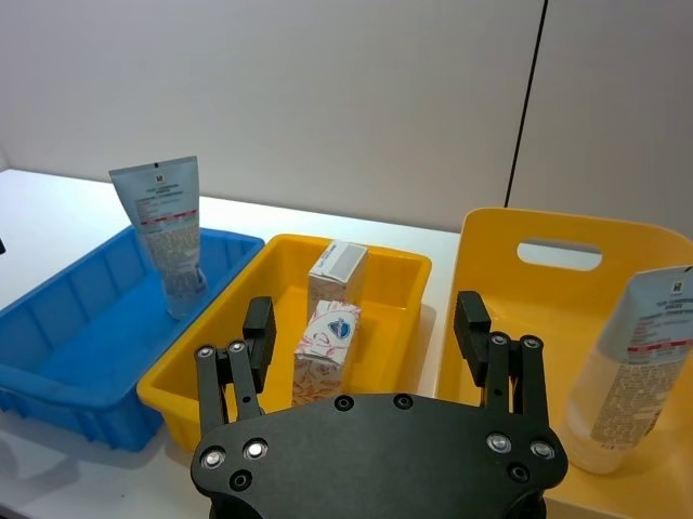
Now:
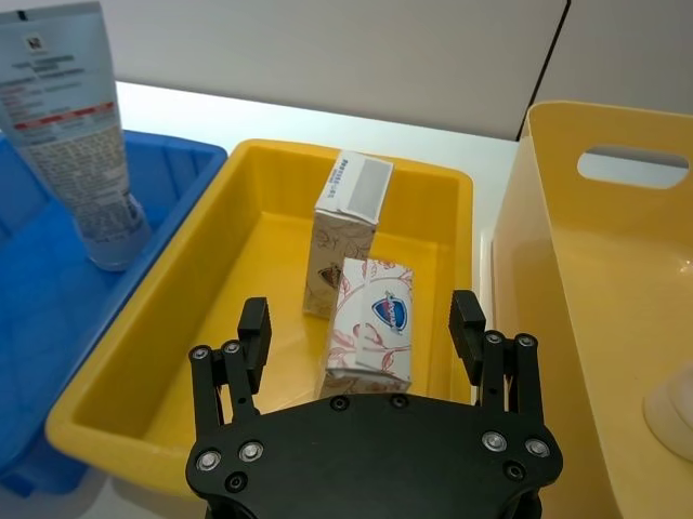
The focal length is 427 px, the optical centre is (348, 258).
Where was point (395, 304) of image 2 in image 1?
[344, 326]
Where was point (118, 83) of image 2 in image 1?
[201, 198]
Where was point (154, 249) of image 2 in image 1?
[209, 299]
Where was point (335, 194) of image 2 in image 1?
[323, 265]
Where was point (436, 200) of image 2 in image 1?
[408, 276]
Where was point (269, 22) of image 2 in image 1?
[304, 155]
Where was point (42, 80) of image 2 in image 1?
[160, 198]
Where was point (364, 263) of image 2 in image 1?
[330, 303]
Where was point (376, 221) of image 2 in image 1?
[346, 281]
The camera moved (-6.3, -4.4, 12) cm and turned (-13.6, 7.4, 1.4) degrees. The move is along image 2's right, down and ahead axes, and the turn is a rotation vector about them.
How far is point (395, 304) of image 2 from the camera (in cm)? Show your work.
Match in image 1: (344, 326)
Lens distortion: small
With the camera's turn undone = (344, 326) rotated by (13.6, -7.4, -1.4) degrees = (289, 225)
Disparity in x = 289 - 395 = -106 px
Pixels from centre = 289 - 348 = -59 px
Depth = (focal length * move right - pixels from centre * move ahead) / disparity = (427 * (-6.3) - (-59) * 12) / (-106) = (-2690.1 - (-708)) / (-106) = -1982.1 / (-106) = 18.7 cm
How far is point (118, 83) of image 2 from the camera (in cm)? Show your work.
Match in image 1: (201, 198)
Lens distortion: small
With the camera's turn undone = (201, 198) rotated by (13.6, -7.4, -1.4) degrees = (120, 87)
Disparity in y = 87 - 83 = 4 px, too small to triangulate
Estimated depth ~ 50.0 cm
